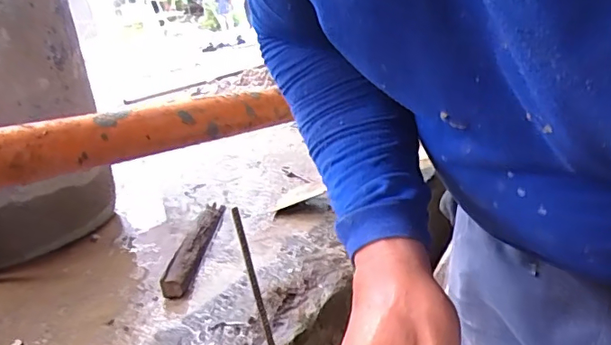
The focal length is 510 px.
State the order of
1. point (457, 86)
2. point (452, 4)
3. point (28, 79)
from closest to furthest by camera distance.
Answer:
point (452, 4) < point (457, 86) < point (28, 79)

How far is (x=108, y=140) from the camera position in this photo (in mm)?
767

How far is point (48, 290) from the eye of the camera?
1084 mm

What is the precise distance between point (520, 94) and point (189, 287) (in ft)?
2.886

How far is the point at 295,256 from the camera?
1.081m

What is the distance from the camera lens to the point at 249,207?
1330 mm

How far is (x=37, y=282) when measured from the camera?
111.4 centimetres

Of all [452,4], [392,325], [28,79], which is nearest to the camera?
[452,4]

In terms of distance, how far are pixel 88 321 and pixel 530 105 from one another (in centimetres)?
90.6

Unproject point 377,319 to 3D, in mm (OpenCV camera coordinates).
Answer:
(43, 87, 305)

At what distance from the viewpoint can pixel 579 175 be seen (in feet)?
0.855

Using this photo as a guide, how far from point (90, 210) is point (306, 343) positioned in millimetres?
775

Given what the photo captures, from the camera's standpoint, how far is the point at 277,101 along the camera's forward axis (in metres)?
1.087

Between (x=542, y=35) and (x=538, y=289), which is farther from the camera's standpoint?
(x=538, y=289)

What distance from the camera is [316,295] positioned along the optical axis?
0.939 meters

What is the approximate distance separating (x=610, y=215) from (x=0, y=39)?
3.969 feet

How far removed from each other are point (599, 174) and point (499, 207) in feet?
0.378

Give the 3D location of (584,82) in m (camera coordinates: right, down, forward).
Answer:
(0.096, -0.031, 0.178)

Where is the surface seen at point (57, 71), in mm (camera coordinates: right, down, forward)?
(-603, -244, 1247)

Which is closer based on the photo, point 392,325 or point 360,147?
point 392,325

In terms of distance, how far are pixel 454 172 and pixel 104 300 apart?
85.4 centimetres

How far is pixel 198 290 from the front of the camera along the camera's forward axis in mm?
1008

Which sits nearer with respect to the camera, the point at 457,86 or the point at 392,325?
the point at 457,86
